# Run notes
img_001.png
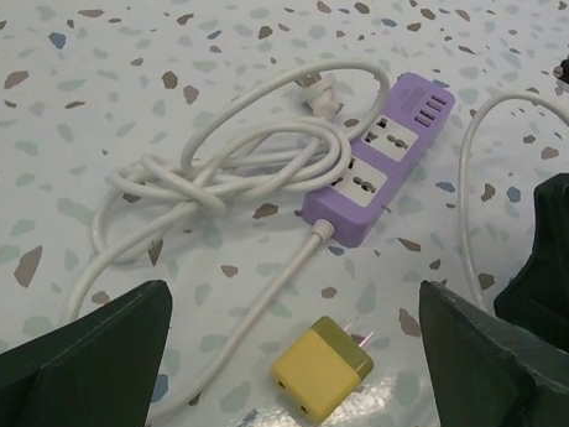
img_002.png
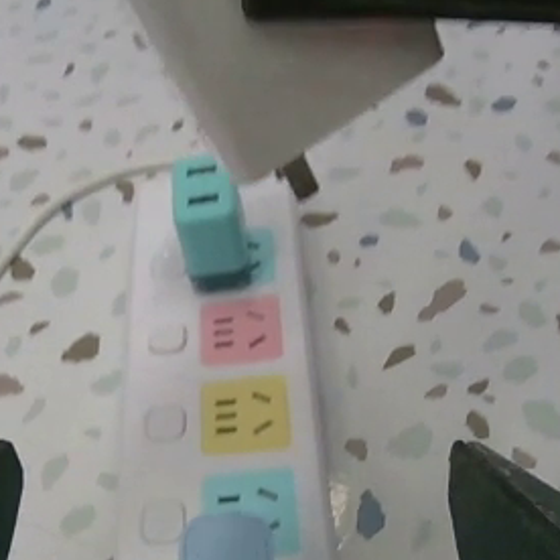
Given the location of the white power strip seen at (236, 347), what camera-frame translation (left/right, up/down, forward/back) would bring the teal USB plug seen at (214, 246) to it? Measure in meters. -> right by 0.009 metres, down by 0.042 metres and forward by 0.004 metres
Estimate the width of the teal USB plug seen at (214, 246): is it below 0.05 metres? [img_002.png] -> yes
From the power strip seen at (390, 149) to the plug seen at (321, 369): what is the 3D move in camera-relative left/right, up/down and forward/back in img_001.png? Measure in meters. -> left by 0.050 metres, down by 0.130 metres and back by 0.088 metres
